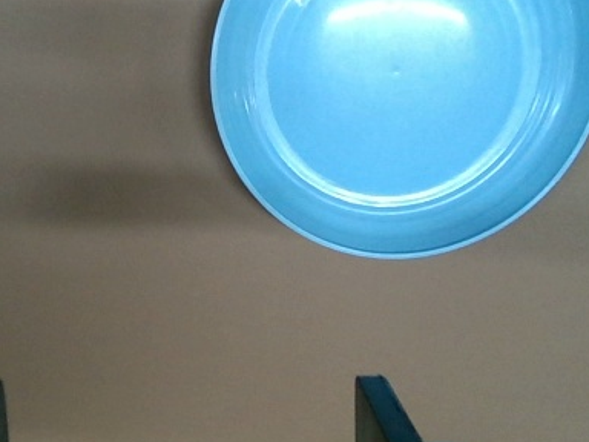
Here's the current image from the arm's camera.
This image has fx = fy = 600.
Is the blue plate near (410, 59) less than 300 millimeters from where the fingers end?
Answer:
Yes
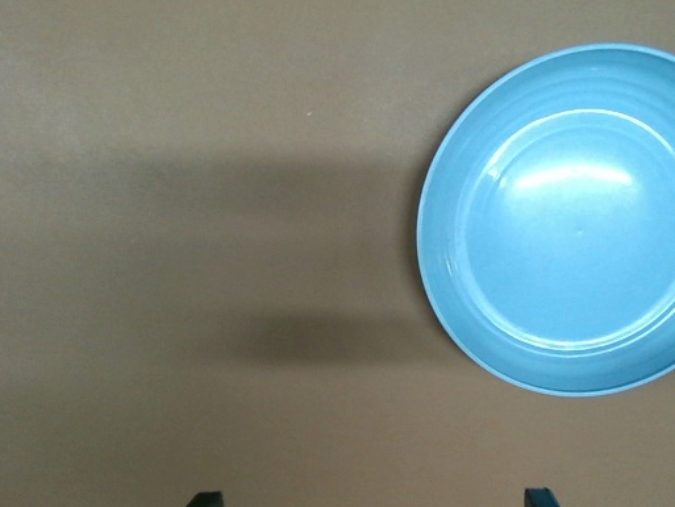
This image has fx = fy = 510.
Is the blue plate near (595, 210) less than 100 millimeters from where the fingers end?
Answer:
No
